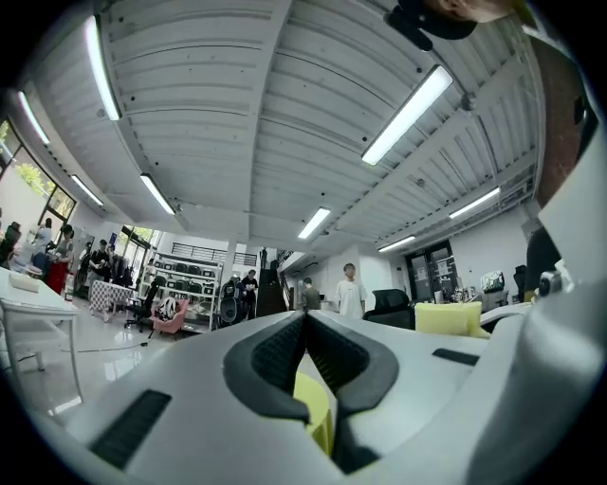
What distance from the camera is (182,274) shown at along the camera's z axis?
2.754 m

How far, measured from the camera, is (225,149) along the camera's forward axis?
1.564 meters

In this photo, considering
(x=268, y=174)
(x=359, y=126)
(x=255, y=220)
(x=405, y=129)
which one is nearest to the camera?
(x=405, y=129)

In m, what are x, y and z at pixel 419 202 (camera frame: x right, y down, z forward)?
(2.397, -0.814, 2.406)

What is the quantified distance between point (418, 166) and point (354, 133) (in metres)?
1.045

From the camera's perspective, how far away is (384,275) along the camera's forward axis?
4.211 metres

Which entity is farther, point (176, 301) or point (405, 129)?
point (176, 301)

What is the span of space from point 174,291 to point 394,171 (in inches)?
192.42

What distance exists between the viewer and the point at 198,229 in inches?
142.04

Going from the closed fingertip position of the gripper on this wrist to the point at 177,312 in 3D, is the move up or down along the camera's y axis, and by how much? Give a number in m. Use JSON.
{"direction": "down", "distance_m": 1.344}

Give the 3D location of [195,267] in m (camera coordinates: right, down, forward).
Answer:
(-2.598, 0.630, 2.995)

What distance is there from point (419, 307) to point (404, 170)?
2.295 m

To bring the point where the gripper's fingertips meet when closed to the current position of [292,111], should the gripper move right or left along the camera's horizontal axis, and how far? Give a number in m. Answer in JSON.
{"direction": "left", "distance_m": 0.112}

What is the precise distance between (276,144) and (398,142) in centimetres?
154.4

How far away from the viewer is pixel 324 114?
1.202m

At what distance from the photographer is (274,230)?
3.823 m

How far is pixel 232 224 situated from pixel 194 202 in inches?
42.42

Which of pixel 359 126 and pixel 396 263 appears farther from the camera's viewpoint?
pixel 396 263

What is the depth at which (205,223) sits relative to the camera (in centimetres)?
339.1

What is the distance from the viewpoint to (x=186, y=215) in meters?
2.993

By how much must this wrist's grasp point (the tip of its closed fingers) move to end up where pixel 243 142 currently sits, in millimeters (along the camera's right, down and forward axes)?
(-748, -1297, 1395)

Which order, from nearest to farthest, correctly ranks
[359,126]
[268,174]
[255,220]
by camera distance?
[359,126]
[268,174]
[255,220]

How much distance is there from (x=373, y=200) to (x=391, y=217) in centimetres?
115.1

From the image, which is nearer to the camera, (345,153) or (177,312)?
(345,153)

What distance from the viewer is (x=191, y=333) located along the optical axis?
237.7 centimetres

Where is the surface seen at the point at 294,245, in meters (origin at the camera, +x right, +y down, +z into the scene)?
(-0.259, 0.127, 4.530)

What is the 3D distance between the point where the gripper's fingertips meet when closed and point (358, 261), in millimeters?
4365
